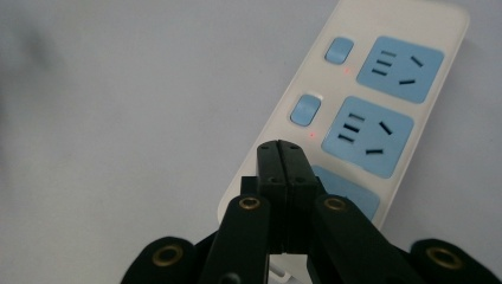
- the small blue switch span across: 11 millimetres.
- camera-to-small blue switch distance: 137 millimetres.
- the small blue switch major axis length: 18 millimetres.
